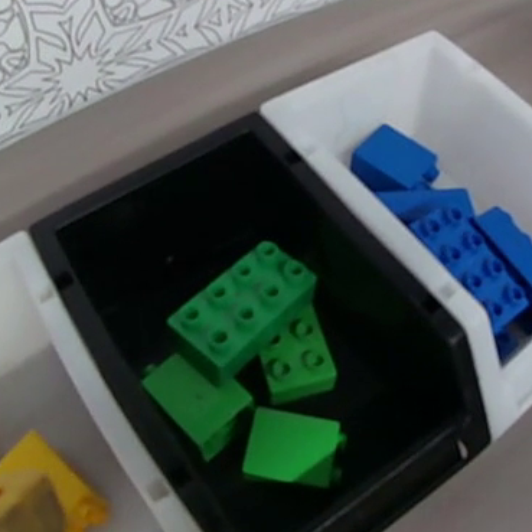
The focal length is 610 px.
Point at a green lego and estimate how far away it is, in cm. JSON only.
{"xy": [235, 315], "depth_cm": 24.6}
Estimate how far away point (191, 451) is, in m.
0.258
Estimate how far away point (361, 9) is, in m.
0.466
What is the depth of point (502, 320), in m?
0.264
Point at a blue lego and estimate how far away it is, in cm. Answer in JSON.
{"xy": [388, 159], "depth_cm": 32.7}
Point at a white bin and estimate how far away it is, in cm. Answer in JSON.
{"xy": [420, 87], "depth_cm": 34.2}
